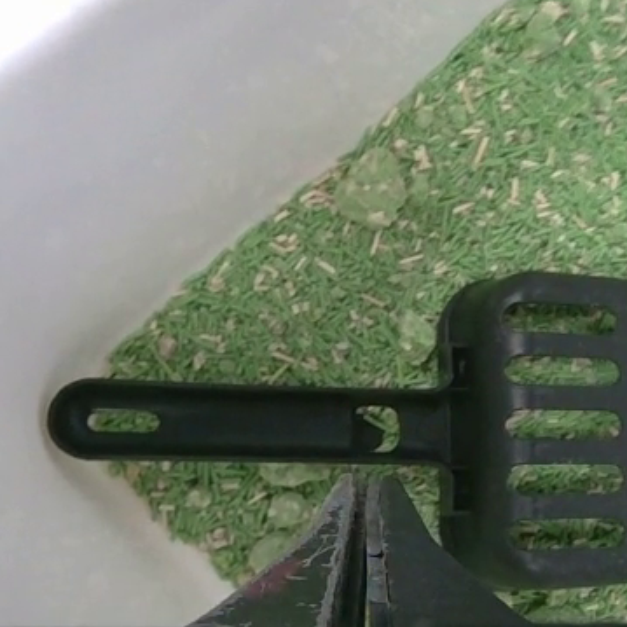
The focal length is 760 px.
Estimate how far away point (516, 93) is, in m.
0.257
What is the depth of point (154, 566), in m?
0.223
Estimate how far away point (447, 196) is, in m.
0.250
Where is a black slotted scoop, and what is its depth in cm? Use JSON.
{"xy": [573, 425], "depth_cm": 22.4}
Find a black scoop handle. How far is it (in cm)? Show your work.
Pixel: (208, 421)
Opposite edges: (47, 418), (447, 425)
Size in pixels = sqrt((447 - 47)**2 + (425 - 418)**2) = 400 px
True size ~ 11.3 cm
Distance = focal length * true size / size in pixels = 760 * 11.3 / 400 = 21.5 cm
